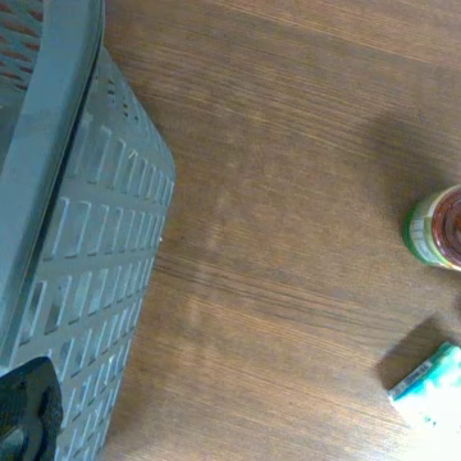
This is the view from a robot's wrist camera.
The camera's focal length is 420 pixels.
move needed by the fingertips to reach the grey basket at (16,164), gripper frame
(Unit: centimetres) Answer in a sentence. For the jaws to reach the grey basket, they need to travel 8.7 centimetres to the left, 3.0 centimetres up and 6.9 centimetres forward.
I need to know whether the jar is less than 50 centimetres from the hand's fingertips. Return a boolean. true
